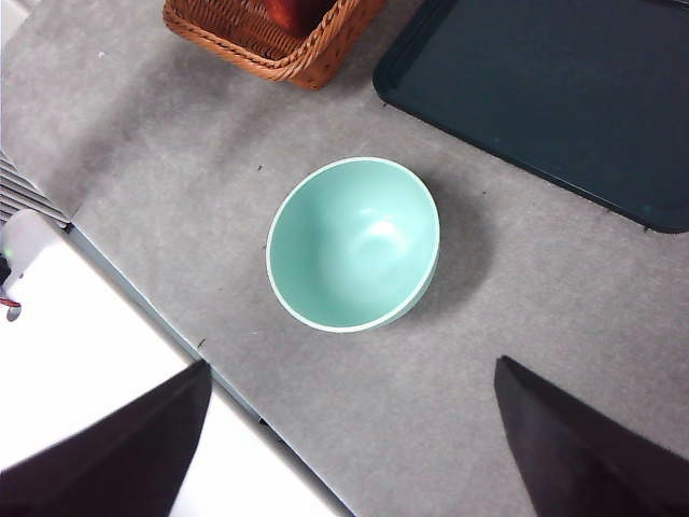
Q1. Does the tray at (549, 91) sit on the left-hand side of the gripper in this picture?
A) Yes
B) No
A1. B

Q2. fingertips—the bowl at (354, 243) distance?
A) 4.5 cm
B) 24.7 cm
C) 14.0 cm
D) 7.9 cm
A2. B

Q3. Camera frame question: should the TCP go up or down to point at the tray at (549, 91)?
A) down
B) up
A3. B

Q4. how far ahead of the gripper tips is the tray at (549, 91) along its axis
A) 8.3 cm
B) 15.0 cm
C) 26.9 cm
D) 4.6 cm
A4. C

